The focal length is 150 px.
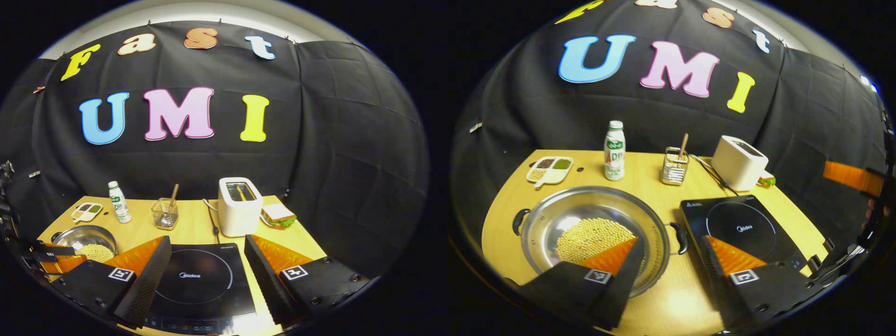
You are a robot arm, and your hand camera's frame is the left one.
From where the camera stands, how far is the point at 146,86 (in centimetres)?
62.1

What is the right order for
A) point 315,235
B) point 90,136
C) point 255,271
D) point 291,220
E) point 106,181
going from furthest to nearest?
point 315,235 > point 106,181 > point 90,136 > point 291,220 > point 255,271

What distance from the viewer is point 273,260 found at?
0.09 m

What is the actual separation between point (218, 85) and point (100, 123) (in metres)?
0.72

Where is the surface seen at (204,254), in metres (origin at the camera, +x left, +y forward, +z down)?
(0.046, 0.347, 0.272)

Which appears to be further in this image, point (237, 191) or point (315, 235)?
point (315, 235)

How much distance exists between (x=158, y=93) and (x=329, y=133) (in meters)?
1.03

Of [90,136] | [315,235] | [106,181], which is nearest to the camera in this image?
[90,136]

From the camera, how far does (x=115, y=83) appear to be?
0.55 meters

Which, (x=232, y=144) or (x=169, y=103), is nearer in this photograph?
(x=169, y=103)

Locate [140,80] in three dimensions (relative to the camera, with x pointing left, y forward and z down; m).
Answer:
(0.445, 0.596, -0.564)

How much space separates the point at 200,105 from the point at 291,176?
2.732 feet

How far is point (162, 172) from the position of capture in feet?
2.63

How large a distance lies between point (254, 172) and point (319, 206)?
51.7 centimetres

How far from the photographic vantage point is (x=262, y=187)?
1.00 metres

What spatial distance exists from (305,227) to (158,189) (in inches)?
41.32

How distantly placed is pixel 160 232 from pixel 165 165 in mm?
443

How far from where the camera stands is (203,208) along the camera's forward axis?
681 millimetres

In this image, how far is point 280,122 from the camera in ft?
2.89

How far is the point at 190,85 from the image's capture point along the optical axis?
26.98 inches

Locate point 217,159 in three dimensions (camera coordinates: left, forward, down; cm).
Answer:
(4.1, 85.5, -5.9)

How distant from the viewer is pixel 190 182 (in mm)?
863

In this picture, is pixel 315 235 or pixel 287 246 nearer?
pixel 287 246
